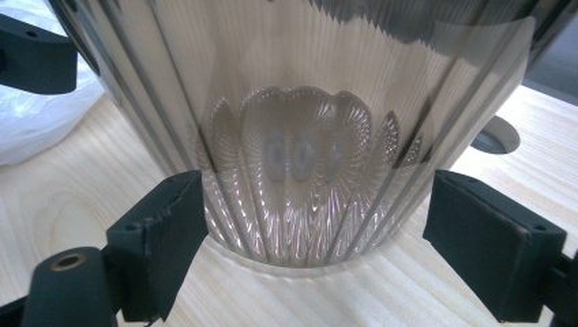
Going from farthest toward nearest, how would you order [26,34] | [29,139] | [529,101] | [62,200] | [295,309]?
[529,101] > [29,139] > [62,200] > [295,309] > [26,34]

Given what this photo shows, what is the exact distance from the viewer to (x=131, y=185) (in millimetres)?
203

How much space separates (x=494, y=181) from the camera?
0.205 m

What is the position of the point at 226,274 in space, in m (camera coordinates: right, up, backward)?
(-0.034, -0.062, -0.166)

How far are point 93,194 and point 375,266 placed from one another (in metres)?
0.188

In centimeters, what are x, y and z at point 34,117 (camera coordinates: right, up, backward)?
(-21.1, 3.8, -24.4)

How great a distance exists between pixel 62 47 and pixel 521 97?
328 mm

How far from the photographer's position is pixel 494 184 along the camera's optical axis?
0.667 ft

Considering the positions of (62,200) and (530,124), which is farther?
(530,124)

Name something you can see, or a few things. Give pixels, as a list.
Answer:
- bin (307,102)

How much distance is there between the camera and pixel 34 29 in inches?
3.92

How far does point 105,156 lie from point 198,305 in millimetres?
137

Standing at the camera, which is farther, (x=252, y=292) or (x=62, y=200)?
(x=62, y=200)

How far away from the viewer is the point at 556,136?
0.762 feet

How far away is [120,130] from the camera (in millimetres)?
237

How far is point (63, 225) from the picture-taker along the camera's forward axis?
0.185m

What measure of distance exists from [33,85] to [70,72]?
0.012 metres

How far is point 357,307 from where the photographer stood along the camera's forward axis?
0.155 metres
